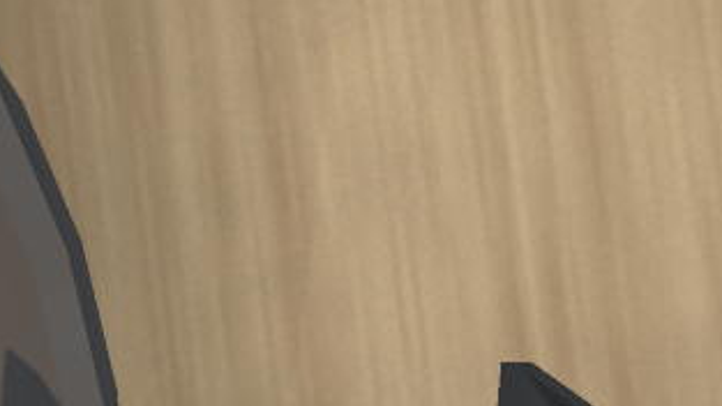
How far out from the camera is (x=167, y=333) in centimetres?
11.4

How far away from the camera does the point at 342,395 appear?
0.115m

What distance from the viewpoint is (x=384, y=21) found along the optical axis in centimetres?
11.1

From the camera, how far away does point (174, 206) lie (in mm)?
113
